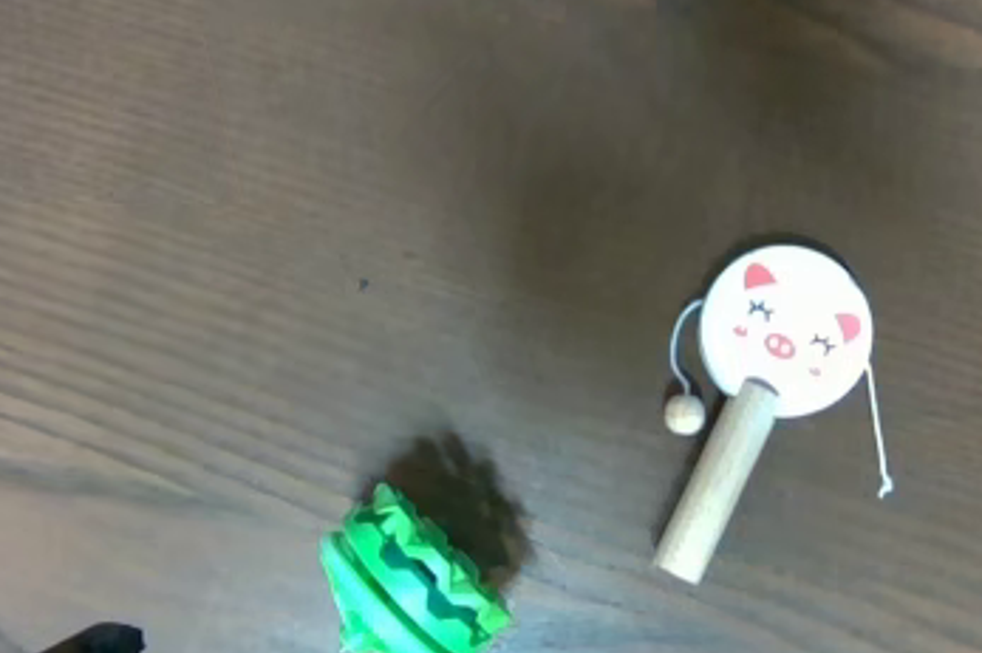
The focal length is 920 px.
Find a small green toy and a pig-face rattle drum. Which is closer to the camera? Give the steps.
Small green toy: pixel (425, 617), depth ~ 22.6 cm
Pig-face rattle drum: pixel (782, 320), depth ~ 26.8 cm
Comparison: 22.6 < 26.8
Answer: small green toy
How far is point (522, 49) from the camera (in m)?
0.285
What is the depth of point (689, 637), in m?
0.271
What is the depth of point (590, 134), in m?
0.283
